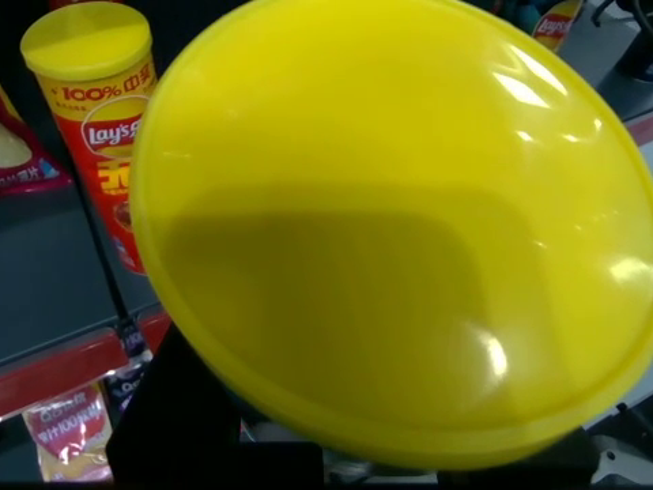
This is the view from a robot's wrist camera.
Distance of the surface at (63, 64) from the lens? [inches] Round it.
Approx. 9 in
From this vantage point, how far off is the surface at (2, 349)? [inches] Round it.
Approx. 13 in
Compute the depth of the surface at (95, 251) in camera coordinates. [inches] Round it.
Approx. 15 in
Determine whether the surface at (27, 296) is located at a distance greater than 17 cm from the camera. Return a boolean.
True
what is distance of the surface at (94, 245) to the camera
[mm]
Approx. 391 mm
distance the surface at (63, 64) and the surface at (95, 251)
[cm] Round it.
Approx. 21 cm
